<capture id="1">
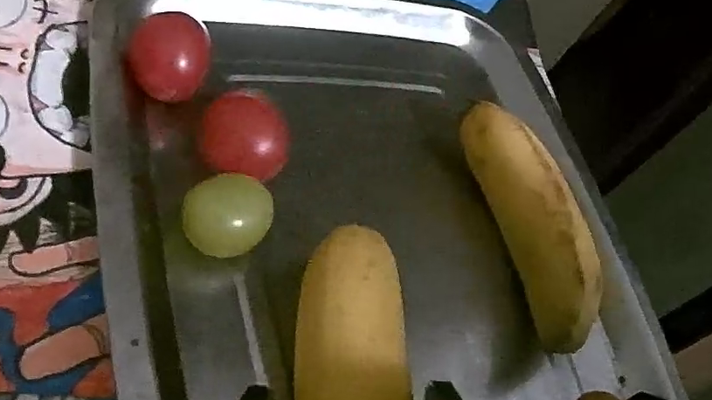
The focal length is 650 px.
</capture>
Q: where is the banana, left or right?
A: right
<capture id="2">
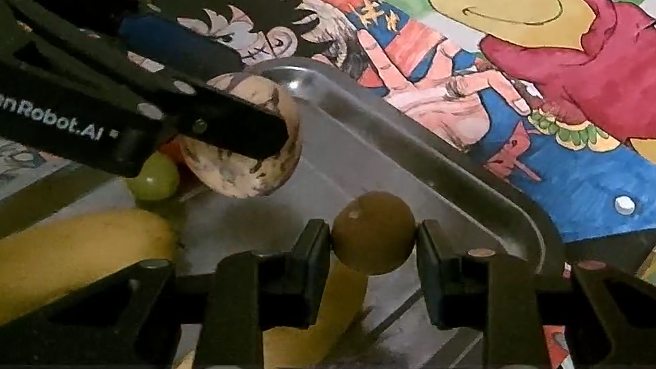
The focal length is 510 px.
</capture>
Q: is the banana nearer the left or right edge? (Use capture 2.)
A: left
